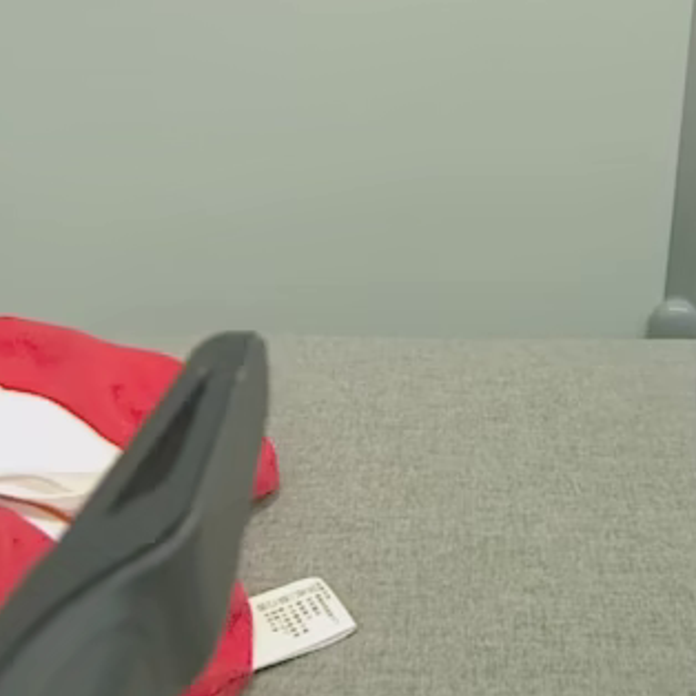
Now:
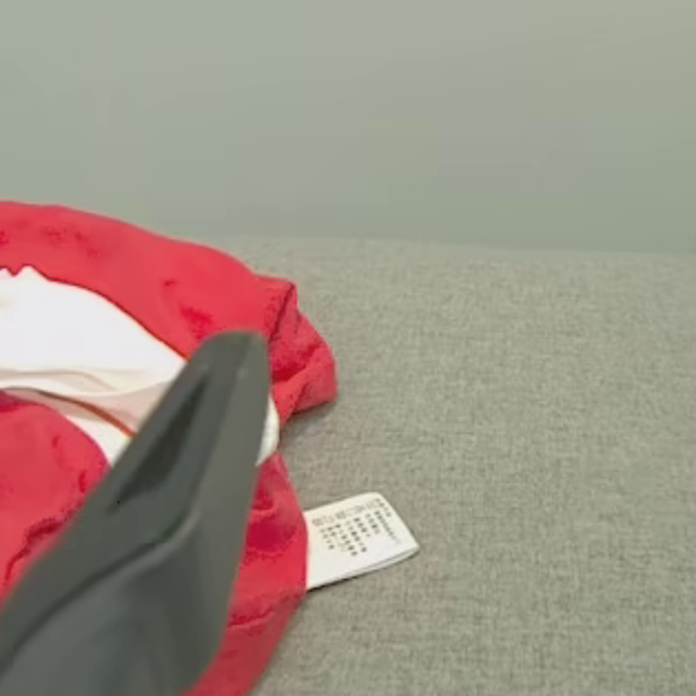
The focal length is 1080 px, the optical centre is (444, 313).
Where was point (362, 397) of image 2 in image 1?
[303, 487]
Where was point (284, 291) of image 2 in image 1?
hidden
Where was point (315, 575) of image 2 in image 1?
[261, 656]
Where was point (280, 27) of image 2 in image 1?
[221, 133]
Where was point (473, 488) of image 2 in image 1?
[406, 568]
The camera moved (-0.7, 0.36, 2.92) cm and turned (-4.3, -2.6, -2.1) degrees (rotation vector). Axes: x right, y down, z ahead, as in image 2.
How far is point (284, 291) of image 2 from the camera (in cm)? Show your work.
In image 1: hidden, so can't triangulate
Depth ≈ 34.2 cm
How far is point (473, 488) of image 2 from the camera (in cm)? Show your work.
In image 1: (406, 568)
Lens distortion: small
Without the rotation = (406, 568) rotated by (4.3, 2.6, 2.1) degrees = (448, 483)
Disparity in x = 448 − 473 = -25 px
Pixels from centre = 448 − 444 = 4 px
Depth = (focal length × move right − pixels from centre × move ahead) ÷ disparity = (1080 × (-0.7) − 4 × 2.92) ÷ (-25) = (-756 − 11.68) ÷ (-25) = -767.68 ÷ (-25) = 30.7 cm
